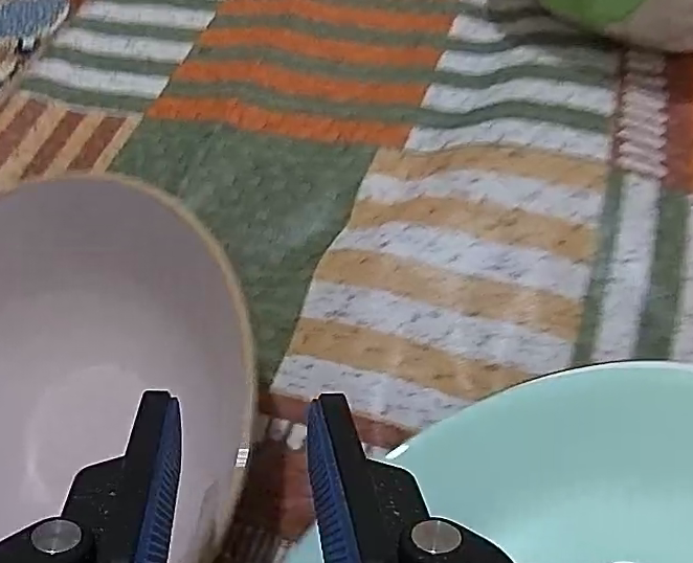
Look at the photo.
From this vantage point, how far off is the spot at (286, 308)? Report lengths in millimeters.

207 mm

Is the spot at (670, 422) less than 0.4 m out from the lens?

Yes

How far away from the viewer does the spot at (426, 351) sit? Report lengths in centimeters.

18.8 cm

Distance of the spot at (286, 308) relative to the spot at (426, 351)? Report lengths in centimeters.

4.8 cm

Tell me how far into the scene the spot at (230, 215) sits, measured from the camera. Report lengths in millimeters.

232 mm

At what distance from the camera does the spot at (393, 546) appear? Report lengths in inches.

3.0 in

